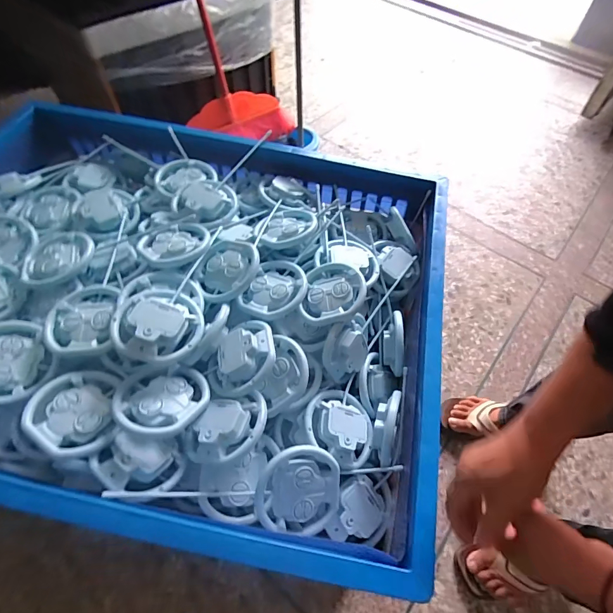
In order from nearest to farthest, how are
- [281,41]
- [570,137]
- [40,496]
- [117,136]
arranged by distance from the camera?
[40,496] < [117,136] < [570,137] < [281,41]

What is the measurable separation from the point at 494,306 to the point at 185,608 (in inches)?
40.69

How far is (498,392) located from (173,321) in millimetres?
845

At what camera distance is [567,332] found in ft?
3.473

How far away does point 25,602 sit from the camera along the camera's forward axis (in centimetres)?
72.1

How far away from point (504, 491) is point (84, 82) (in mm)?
1420

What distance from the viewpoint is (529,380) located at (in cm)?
98.4

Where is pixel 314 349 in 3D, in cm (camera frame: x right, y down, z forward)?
(1.4, 6.3, 56.4)

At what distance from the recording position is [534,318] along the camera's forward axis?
3.569 ft

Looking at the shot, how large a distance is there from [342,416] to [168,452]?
0.221 metres

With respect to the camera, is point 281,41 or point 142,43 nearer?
point 142,43

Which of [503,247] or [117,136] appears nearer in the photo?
[117,136]

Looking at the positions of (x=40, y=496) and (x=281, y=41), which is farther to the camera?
(x=281, y=41)

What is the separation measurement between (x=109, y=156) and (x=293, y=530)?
0.806 meters

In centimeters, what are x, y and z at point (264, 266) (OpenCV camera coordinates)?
(-6.7, -6.6, 62.3)

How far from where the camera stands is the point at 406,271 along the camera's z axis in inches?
25.90

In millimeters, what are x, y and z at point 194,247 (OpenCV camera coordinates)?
(-170, -93, 595)

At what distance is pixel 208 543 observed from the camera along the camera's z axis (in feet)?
1.238

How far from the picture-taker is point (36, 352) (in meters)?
0.526

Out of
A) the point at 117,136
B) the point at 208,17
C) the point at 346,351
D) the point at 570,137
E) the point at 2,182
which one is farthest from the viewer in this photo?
the point at 570,137

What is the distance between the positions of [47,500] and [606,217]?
5.597 ft

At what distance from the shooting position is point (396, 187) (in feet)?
2.448

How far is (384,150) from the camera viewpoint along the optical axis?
147.4 centimetres
